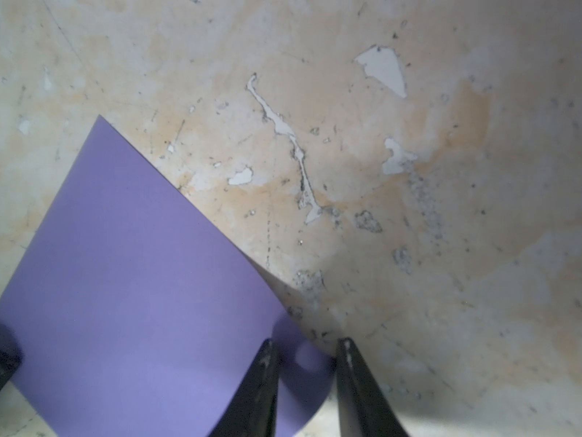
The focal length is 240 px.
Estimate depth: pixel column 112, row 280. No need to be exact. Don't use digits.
One hundred eighteen millimetres
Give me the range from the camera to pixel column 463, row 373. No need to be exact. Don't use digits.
Eighty-nine millimetres
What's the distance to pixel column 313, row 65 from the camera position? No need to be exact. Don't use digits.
Eighty-eight millimetres
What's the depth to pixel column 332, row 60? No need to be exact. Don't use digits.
Eighty-six millimetres
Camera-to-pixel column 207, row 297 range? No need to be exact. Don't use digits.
One hundred seven millimetres
